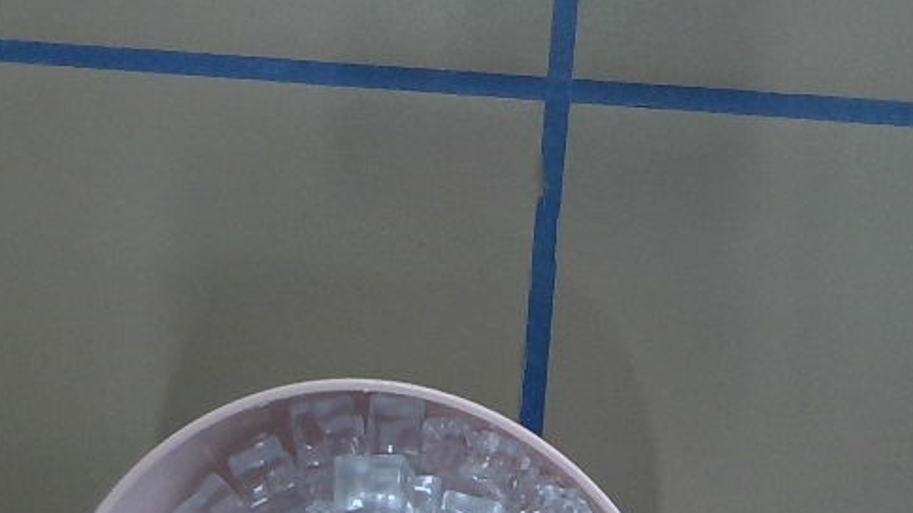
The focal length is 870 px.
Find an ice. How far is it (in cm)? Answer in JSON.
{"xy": [370, 481], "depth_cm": 29.3}
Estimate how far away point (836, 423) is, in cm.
34.7
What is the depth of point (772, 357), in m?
0.351
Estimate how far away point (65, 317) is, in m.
0.376
